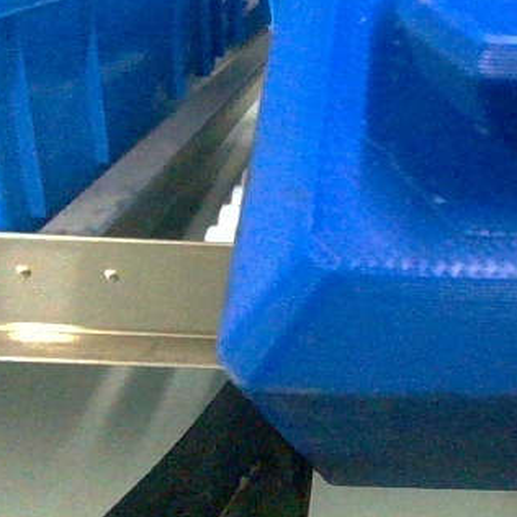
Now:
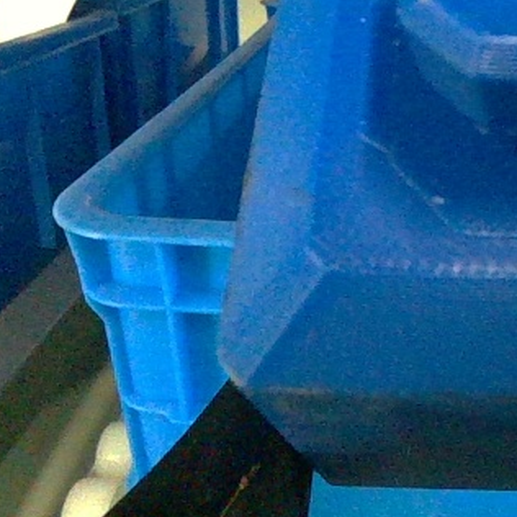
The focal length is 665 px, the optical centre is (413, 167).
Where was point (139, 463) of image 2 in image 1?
hidden
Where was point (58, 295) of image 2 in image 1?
[199, 113]
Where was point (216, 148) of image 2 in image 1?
hidden
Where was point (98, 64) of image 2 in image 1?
out of view
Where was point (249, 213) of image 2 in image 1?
on the gripper
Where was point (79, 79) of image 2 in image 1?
out of view
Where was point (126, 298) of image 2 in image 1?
hidden
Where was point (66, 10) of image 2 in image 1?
out of view
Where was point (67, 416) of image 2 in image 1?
[219, 167]
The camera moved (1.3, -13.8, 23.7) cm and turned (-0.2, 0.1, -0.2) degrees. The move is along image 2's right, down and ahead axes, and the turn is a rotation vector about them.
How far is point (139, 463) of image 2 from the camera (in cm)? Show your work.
In image 1: hidden, so can't triangulate
Depth by eye ≈ 25.8 cm
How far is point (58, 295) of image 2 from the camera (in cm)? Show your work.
In image 1: (199, 113)
Lens distortion: small
Corrected for the turn = (199, 113) rotated by (0.2, -0.1, 0.2) degrees = (198, 110)
Parallax in y = 110 - 295 = -185 px
Pixels from centre = 110 - 167 = -57 px
Depth = (focal length × move down - pixels from centre × move ahead) / parallax = (665 × (-13.8) - (-57) × 23.7) / (-185) = (-9177 - (-1350.9)) / (-185) = -7826.1 / (-185) = 42.3 cm
